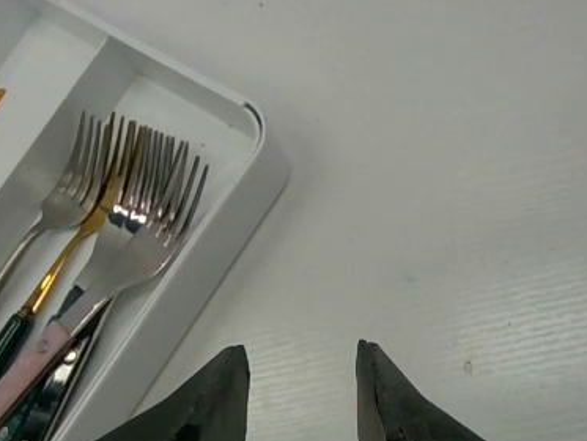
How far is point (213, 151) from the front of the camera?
311 mm

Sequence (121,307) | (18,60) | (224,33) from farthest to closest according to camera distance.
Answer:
(18,60)
(224,33)
(121,307)

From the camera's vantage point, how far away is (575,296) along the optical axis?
25.4 cm

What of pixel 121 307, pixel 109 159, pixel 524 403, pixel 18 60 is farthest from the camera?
pixel 18 60

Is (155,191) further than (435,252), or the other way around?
(155,191)

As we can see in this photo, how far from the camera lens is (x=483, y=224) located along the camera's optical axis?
27.2cm

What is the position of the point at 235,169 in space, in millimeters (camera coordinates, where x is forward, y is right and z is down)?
(304, -28, -24)

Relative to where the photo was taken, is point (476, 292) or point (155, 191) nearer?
point (476, 292)

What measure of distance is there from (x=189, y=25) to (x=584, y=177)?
0.213 m

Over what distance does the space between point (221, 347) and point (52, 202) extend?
0.114 metres

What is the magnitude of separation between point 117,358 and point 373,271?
116 millimetres

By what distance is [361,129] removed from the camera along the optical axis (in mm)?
300

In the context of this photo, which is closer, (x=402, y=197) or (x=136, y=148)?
(x=402, y=197)

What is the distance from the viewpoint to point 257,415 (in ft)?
0.889

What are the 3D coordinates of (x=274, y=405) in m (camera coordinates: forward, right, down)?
(0.271, -0.008, 0.082)

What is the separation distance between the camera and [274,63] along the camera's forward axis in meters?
0.322

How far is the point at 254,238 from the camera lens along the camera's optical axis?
296 millimetres

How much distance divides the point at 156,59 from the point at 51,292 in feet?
0.402

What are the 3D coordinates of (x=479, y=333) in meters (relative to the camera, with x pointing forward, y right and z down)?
(0.259, 0.079, 0.048)

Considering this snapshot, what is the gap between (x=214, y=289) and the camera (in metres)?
0.292

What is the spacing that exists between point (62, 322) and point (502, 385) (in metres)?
0.196

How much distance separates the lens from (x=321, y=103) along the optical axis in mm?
309

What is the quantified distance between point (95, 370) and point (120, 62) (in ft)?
0.494
